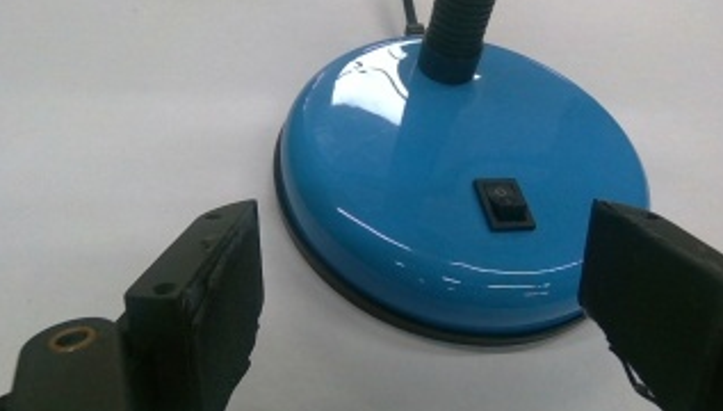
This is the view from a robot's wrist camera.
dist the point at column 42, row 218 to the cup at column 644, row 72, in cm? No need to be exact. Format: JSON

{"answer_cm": null}

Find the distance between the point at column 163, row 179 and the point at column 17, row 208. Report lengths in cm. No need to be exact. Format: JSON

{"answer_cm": 5}

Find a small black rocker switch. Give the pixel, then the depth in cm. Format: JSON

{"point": [505, 202], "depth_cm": 16}

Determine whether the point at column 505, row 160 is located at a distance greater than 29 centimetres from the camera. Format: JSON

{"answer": false}

